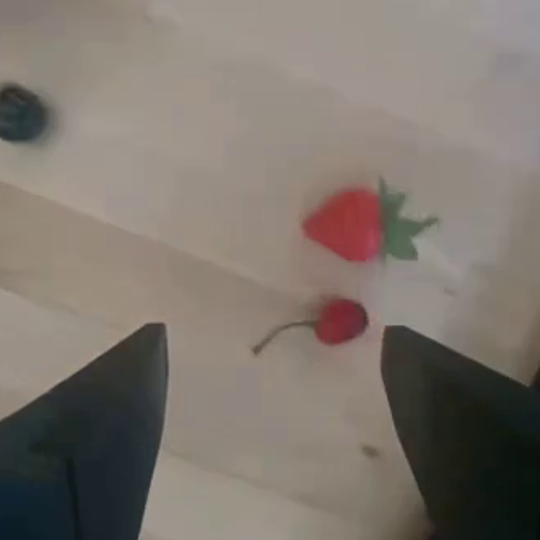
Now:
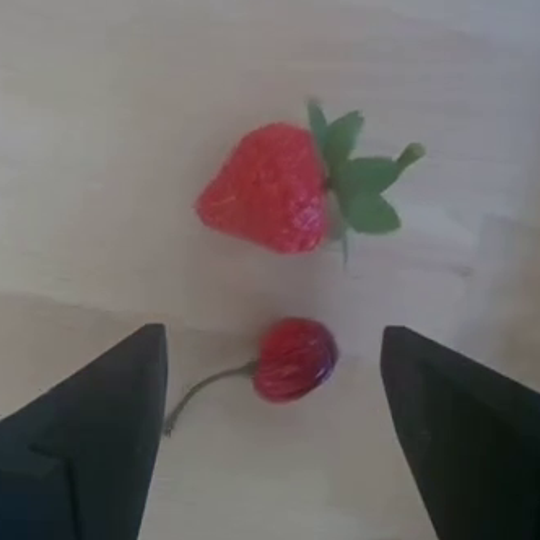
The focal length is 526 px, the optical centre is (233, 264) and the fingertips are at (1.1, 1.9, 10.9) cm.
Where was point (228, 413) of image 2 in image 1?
[296, 348]
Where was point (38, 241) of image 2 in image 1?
[203, 224]
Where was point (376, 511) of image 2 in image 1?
[369, 428]
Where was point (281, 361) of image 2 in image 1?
[335, 321]
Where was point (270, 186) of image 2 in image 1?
[350, 223]
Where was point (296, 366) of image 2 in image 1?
[343, 326]
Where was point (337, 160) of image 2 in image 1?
[389, 215]
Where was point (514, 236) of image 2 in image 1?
[487, 276]
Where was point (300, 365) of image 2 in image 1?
[344, 326]
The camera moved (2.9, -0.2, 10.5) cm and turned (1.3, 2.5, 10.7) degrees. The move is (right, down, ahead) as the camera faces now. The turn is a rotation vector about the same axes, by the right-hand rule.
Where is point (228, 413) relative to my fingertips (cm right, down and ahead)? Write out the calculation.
Same point in image 1: (296, 348)
Lens distortion: small
Without the rotation = (296, 348) rotated by (-1.3, -2.5, -10.7) degrees = (289, 349)
Parallax in y = 349 - 413 = -64 px
Pixels from centre = 349 - 264 = 85 px
Depth = (focal length * move down - pixels from centre * move ahead) / parallax = (526 * (-0.2) - 85 * 10.5) / (-64) = (-105.2 - 892.5) / (-64) = -997.7 / (-64) = 15.6 cm
Right of the camera = (x - centre x) * depth / focal length = (228 - 233) * 15.6 / 526 = -0.1 cm
Down from the camera = (y - centre y) * depth / focal length = (413 - 264) * 15.6 / 526 = 4.4 cm
Offset = (right, down, depth) - fingertips = (-0.1, 4.4, 15.6) - (1.1, 1.9, 10.9) = (-1.2, 2.5, 4.7) cm
Between the fingers? no
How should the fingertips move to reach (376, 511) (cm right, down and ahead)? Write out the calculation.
Same point in image 1: (369, 428)
Lens distortion: small
Without the rotation = (369, 428) rotated by (-1.3, -2.5, -10.7) degrees = (375, 413)
Parallax in y = 413 - 511 = -98 px
Pixels from centre = 413 - 264 = 149 px
Depth = (focal length * move down - pixels from centre * move ahead) / parallax = (526 * (-0.2) - 149 * 10.5) / (-98) = (-105.2 - 1564.5) / (-98) = -1669.7 / (-98) = 17.0 cm
Right of the camera = (x - centre x) * depth / focal length = (376 - 233) * 17.0 / 526 = 4.6 cm
Down from the camera = (y - centre y) * depth / focal length = (511 - 264) * 17.0 / 526 = 8.0 cm
Offset = (right, down, depth) - fingertips = (4.6, 8.0, 17.0) - (1.1, 1.9, 10.9) = (3.5, 6.1, 6.1) cm
Between the fingers? no
